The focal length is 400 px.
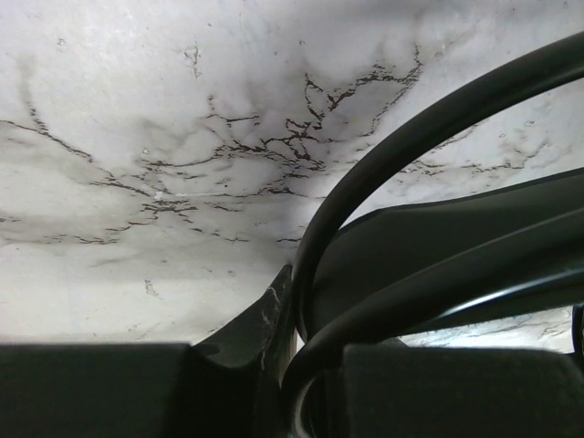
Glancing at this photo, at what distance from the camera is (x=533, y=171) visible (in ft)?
0.422

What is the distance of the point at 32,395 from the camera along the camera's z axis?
0.034 meters

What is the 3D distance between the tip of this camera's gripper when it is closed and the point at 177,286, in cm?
5.0

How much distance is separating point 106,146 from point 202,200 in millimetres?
29

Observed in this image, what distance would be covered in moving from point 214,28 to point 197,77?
1.2cm

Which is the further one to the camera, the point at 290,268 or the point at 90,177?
the point at 290,268

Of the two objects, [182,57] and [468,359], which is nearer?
[468,359]

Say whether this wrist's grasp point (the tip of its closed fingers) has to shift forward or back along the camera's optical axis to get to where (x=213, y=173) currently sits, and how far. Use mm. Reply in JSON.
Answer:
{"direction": "back", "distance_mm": 32}

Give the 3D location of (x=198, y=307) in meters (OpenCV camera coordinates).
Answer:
(-0.036, 0.035, 0.160)

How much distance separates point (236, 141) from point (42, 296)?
0.093 metres

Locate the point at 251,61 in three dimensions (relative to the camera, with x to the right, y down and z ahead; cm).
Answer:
(-0.9, -3.8, 9.6)

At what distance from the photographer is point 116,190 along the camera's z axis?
0.388 feet

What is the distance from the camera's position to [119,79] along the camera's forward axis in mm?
97

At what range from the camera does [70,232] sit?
0.127 meters

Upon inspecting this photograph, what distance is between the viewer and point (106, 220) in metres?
0.125

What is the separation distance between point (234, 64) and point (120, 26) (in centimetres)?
2.4

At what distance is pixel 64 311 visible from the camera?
0.500 ft

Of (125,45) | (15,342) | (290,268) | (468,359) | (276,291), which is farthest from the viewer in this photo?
(15,342)

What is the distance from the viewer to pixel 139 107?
4.00 inches

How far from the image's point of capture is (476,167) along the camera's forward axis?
12.5cm

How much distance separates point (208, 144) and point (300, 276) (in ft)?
0.143

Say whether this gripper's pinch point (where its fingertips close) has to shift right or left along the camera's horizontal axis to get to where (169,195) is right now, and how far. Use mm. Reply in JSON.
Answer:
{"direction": "left", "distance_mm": 45}

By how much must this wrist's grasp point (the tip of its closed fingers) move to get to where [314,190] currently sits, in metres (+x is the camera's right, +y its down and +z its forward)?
(-0.001, -0.030, -0.024)

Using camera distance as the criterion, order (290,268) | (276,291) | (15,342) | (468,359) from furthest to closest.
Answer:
(15,342)
(290,268)
(276,291)
(468,359)

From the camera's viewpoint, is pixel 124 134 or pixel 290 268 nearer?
pixel 124 134

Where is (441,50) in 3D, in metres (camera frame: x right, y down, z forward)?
(0.038, -0.043, 0.097)

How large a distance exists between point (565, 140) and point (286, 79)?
0.094m
